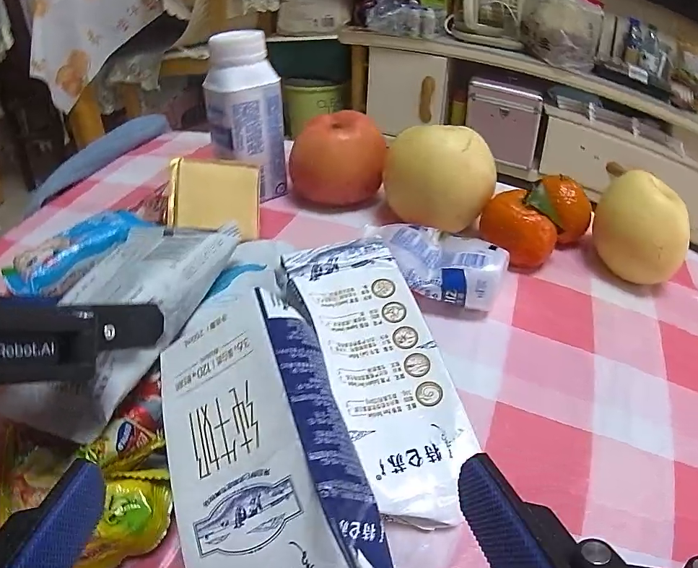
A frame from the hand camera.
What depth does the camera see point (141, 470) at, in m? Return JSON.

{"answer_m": 0.146}

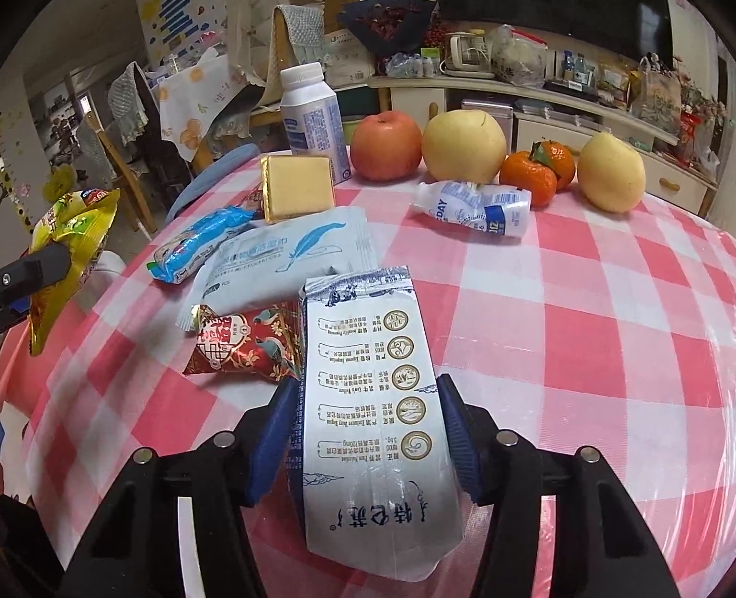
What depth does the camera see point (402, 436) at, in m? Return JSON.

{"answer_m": 0.093}

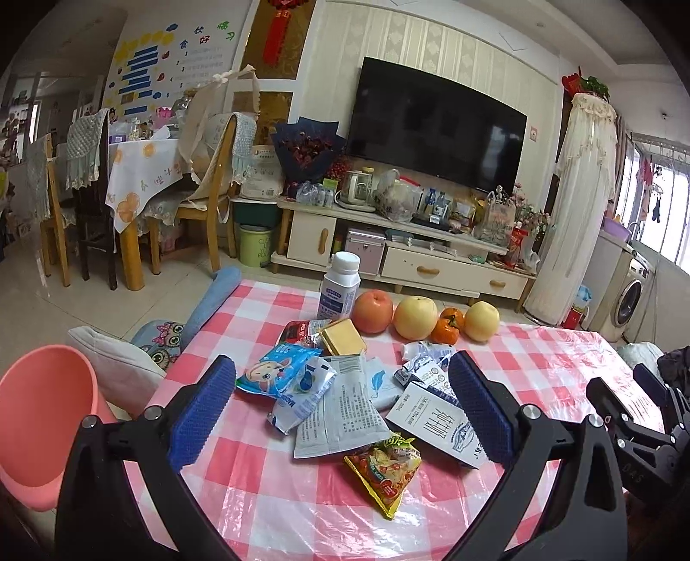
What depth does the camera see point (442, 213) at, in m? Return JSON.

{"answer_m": 1.587}

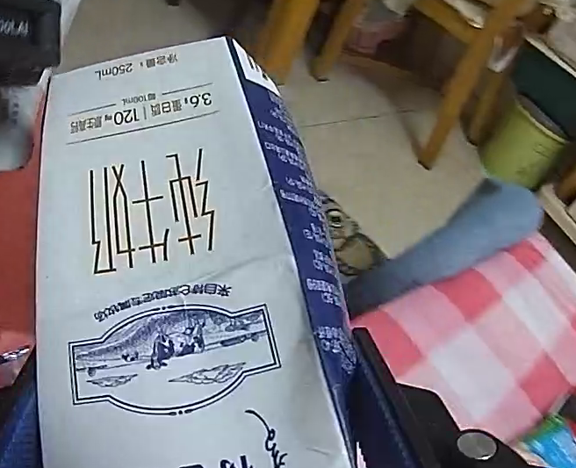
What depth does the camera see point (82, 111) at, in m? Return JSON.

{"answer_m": 0.129}

